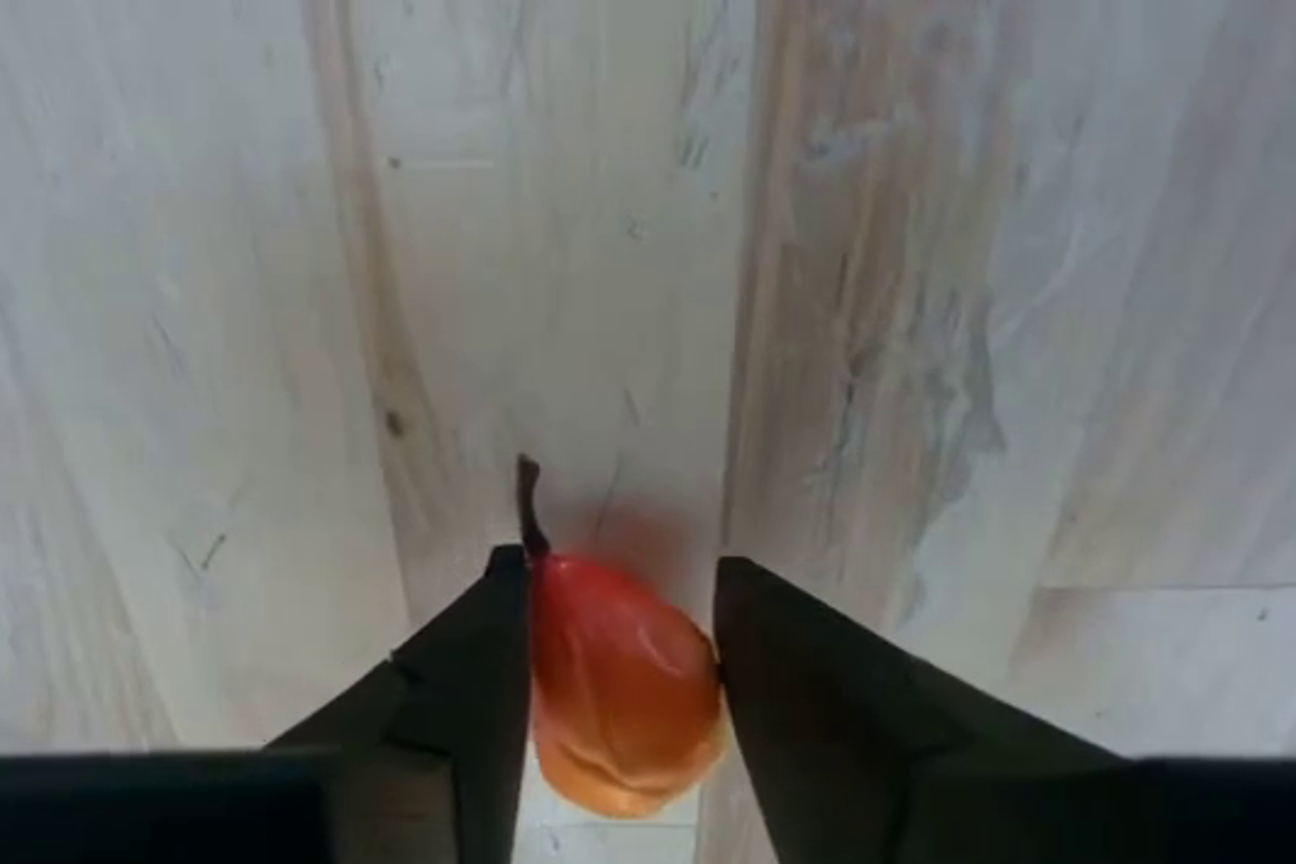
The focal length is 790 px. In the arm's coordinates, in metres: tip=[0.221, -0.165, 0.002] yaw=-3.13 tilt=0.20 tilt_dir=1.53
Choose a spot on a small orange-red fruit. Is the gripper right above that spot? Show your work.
Small orange-red fruit: at (618, 689)
Where the gripper would land: (618, 585)
Offset right in the image: about -0.001 m
Offset up in the image: about -0.004 m
Image right, in the arm's axes = (cos(yaw), sin(yaw)) = (cos(-3.13), sin(-3.13)) = (-1.000, -0.012)
Image up, in the arm's axes = (-sin(yaw), cos(yaw)) = (0.012, -1.000)
Move = offset right * image right + offset up * image up = -0.001 * (-1.000, -0.012) + (-0.004) * (0.012, -1.000) = (0.001, 0.004) m
Target = tip + move = (0.221, -0.165) + (0.001, 0.004) = (0.222, -0.161) m
Distance to move = sqrt(0.001^2 + 0.004^2) = 0.004 m
Lined up (within 0.02 m)? 0.004 < 0.02, so yes
